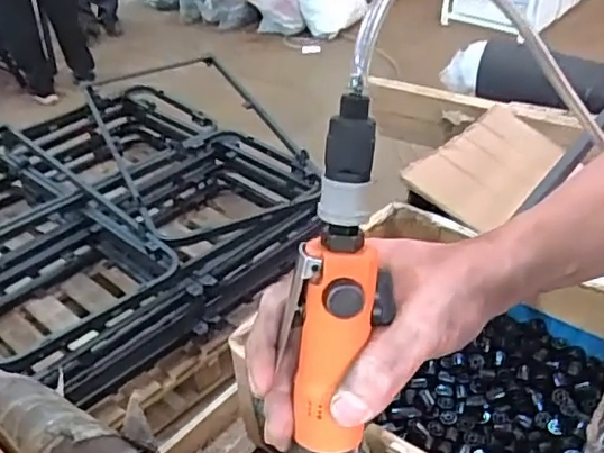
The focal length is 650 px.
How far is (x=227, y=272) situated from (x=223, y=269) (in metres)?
0.01

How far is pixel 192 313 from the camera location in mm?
1620

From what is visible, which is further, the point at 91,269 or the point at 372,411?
the point at 91,269

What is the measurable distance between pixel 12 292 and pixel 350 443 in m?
1.74

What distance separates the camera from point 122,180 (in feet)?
6.25

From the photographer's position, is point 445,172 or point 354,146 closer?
point 354,146

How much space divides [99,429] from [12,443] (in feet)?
0.26

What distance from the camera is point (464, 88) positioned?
4.318 feet

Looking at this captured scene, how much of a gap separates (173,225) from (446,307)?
178.2 cm

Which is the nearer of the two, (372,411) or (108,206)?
(372,411)

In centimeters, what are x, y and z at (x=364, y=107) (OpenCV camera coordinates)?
(2.8, -5.1, 29.6)

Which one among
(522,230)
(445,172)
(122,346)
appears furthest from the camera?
(122,346)

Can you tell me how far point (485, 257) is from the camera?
1.172 ft

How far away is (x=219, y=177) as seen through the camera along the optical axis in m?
2.18

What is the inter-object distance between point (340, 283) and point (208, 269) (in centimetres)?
133.7

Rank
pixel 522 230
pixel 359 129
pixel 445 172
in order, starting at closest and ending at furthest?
1. pixel 359 129
2. pixel 522 230
3. pixel 445 172

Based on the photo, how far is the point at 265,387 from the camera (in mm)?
330

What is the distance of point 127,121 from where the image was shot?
2394mm

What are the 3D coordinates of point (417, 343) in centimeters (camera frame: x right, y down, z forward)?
(5.7, 5.8, 31.9)

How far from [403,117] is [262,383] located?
965 mm

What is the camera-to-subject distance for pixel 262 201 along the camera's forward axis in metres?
2.13

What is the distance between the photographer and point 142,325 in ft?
5.05

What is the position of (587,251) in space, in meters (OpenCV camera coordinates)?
(0.167, 0.015, 0.376)
